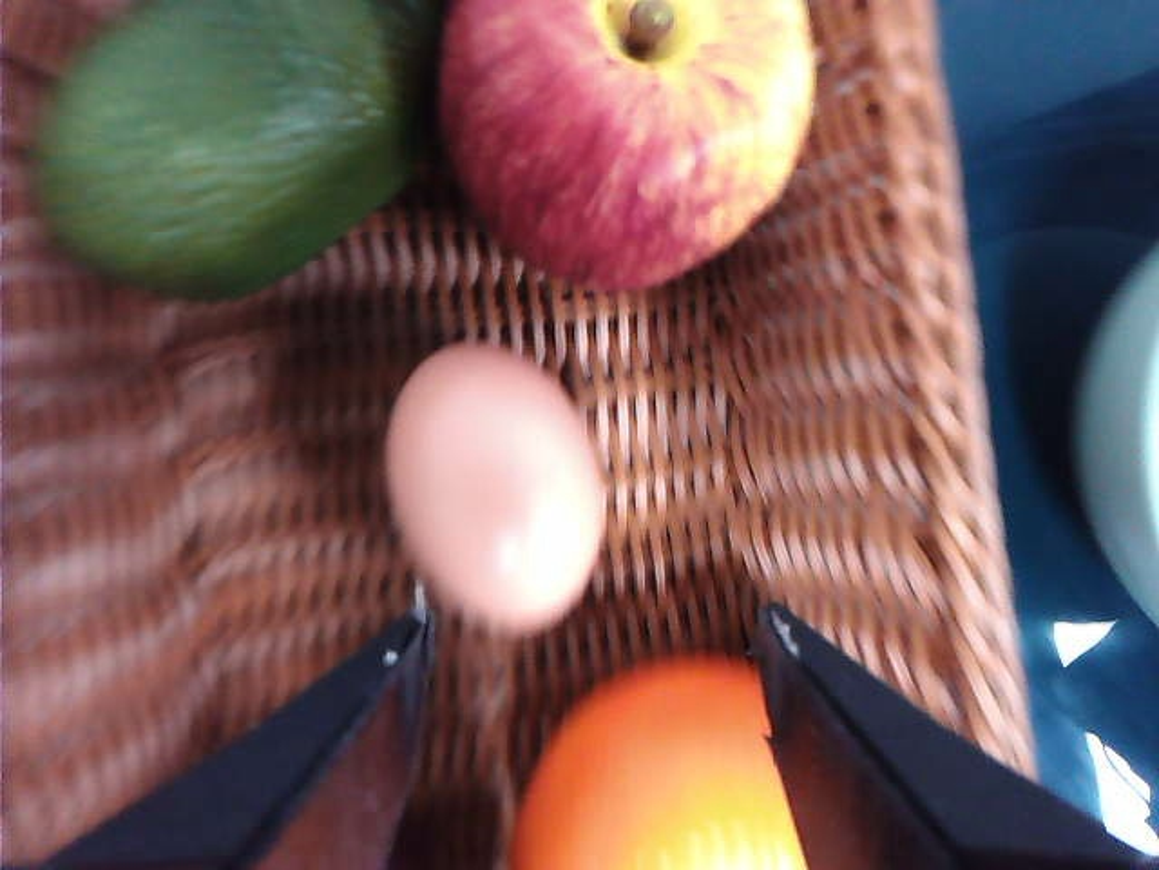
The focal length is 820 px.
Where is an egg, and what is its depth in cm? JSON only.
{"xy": [493, 483], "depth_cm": 15.8}
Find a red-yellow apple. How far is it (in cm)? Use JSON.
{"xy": [625, 127], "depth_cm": 13.1}
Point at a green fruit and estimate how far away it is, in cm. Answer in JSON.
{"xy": [227, 136], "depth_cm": 13.8}
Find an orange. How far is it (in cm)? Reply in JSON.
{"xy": [661, 771], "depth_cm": 15.0}
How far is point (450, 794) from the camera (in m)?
0.19
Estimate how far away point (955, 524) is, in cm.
15.8
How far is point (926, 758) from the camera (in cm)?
8.4
